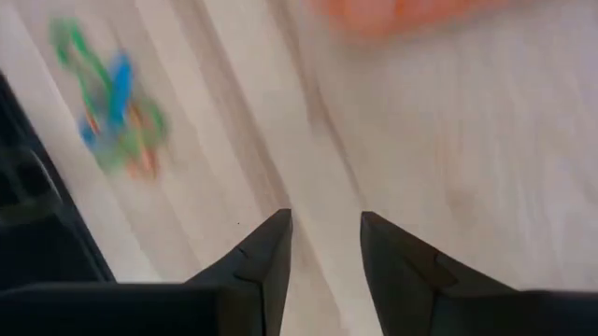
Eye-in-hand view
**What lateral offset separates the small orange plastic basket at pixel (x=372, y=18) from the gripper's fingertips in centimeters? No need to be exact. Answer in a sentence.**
That's 3 centimetres right.

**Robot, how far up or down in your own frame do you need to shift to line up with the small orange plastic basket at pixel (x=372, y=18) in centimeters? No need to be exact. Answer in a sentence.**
Jog 8 centimetres up.

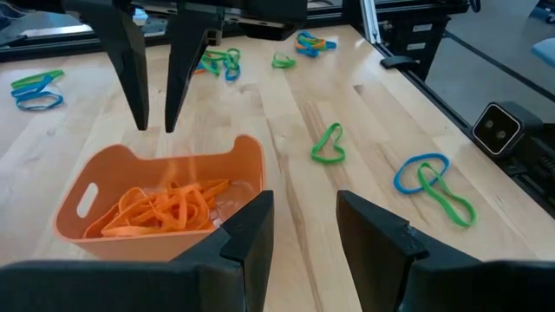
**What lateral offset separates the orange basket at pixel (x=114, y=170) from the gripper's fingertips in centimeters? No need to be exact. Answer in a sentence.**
That's 16 centimetres left.

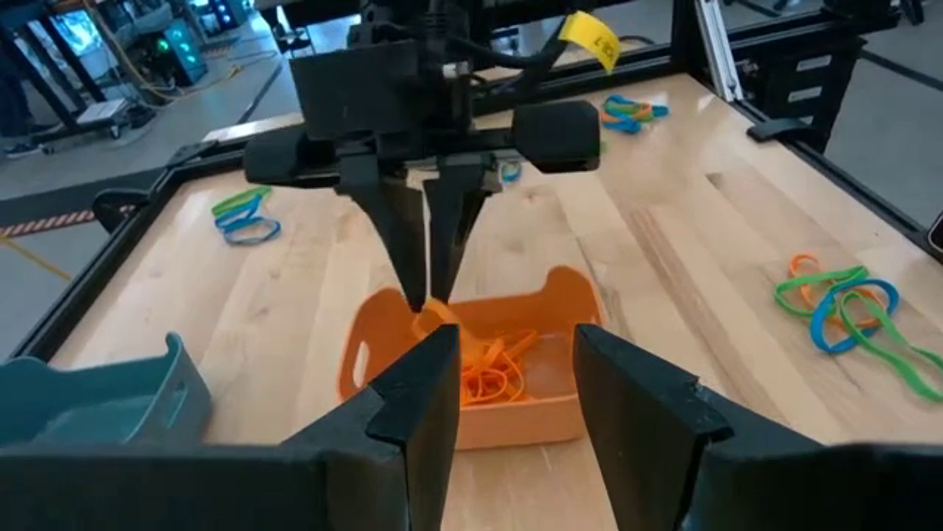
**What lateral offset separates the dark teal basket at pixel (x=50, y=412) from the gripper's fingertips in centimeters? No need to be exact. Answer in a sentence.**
That's 33 centimetres left.

